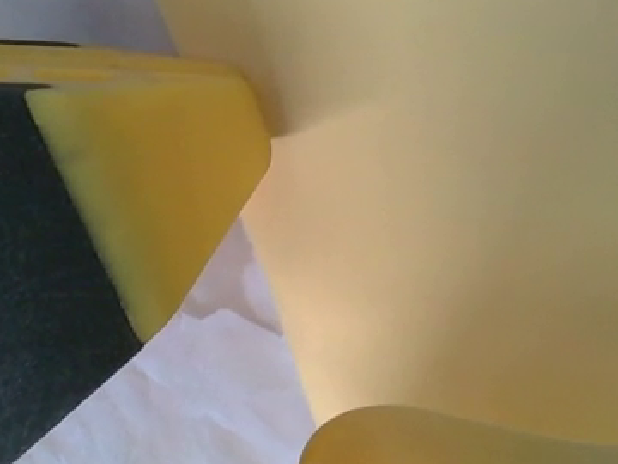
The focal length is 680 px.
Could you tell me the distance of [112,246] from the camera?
0.247 feet

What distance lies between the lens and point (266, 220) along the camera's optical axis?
12.4 centimetres

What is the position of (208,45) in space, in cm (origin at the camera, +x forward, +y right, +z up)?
(12.0, -1.8, 3.3)

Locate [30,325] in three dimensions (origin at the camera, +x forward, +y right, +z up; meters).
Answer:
(0.071, -0.030, -0.010)

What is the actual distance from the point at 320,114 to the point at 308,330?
42 millimetres

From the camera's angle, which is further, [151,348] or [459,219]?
[151,348]

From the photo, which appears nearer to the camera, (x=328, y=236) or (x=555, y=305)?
(x=555, y=305)

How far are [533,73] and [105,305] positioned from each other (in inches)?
2.26

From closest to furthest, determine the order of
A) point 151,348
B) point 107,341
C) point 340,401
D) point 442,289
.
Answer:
point 107,341 → point 442,289 → point 340,401 → point 151,348

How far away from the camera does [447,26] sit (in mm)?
88

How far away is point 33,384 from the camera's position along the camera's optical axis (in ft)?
0.241

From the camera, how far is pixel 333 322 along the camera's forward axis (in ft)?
0.396

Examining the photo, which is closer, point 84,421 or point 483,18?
point 483,18

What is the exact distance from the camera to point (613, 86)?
0.251ft

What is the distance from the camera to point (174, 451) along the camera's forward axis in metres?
0.182

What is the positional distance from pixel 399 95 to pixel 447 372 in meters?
0.043

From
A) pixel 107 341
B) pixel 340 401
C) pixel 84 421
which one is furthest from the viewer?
pixel 84 421

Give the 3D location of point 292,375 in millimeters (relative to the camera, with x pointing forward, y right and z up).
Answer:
(134, -3, -29)

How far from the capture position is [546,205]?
86 mm

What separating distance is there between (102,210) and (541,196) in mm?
54

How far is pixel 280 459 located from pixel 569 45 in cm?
10.6

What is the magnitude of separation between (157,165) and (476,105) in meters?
0.042

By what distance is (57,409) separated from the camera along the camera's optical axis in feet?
0.250
